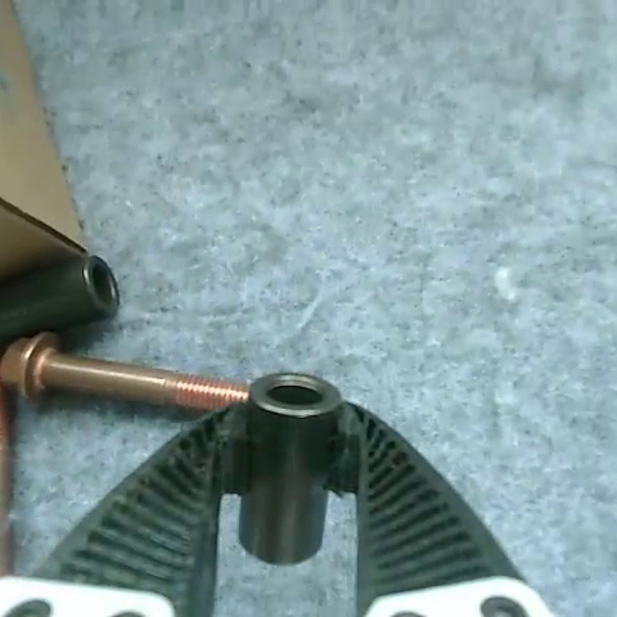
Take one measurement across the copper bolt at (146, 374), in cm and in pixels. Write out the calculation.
Physical size ≈ 6.5 cm
Opposite edges: (1, 362), (242, 382)
Size in the image = sqrt((242 - 1)^2 + (382 - 362)^2) = 242 px
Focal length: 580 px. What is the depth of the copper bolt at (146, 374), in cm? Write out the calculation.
Distance = focal length * physical size / size in the image = 580 * 6.5 / 242 = 15.6 cm
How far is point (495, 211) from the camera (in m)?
0.16
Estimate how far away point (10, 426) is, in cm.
16.7
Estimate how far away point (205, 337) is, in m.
0.17
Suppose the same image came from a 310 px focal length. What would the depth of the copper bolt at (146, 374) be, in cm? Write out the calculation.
Distance = focal length * physical size / size in the image = 310 * 6.5 / 242 = 8.3 cm
